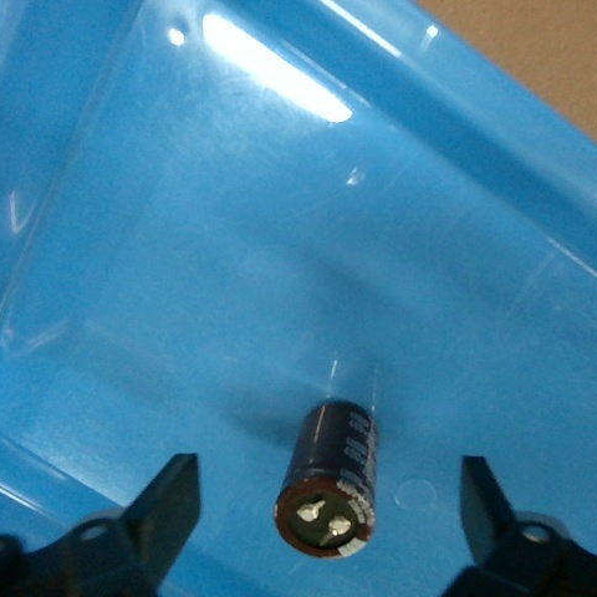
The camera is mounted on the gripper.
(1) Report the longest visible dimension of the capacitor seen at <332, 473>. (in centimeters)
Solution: 5.3 cm
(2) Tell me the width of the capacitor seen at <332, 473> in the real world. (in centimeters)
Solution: 2.8 cm
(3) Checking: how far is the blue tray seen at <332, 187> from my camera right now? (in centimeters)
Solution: 15.8 cm
